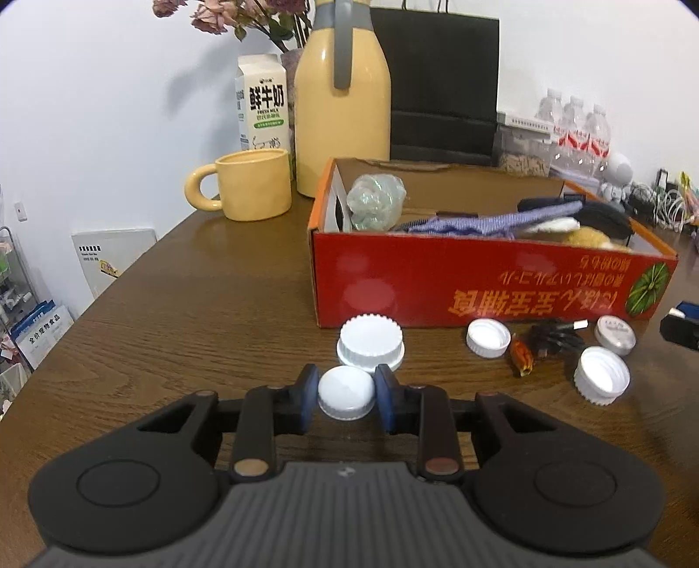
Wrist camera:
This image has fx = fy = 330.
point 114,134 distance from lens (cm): 64.0
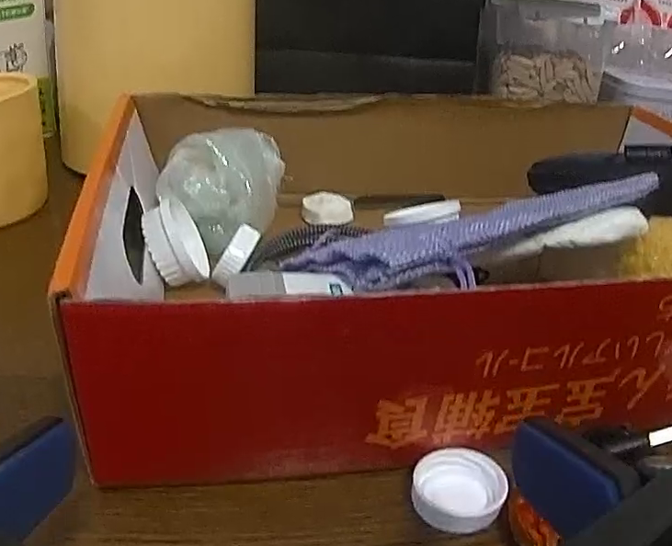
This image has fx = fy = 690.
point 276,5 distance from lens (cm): 52.7
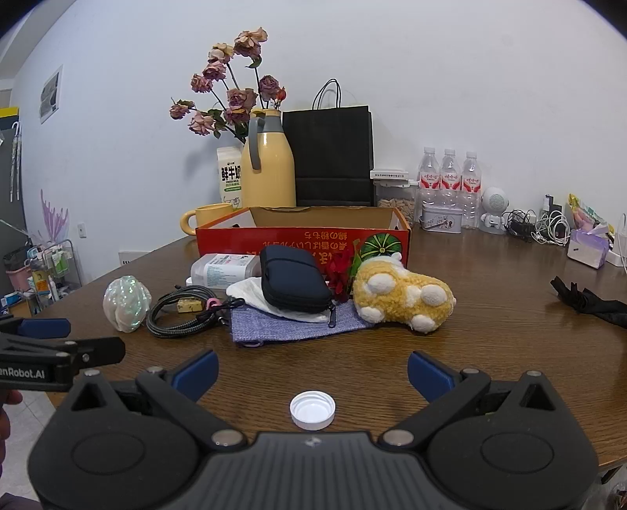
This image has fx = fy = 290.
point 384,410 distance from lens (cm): 18.6
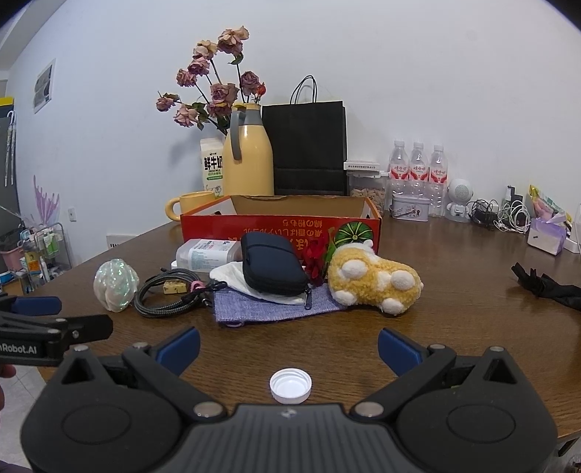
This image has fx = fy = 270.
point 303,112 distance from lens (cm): 74.3
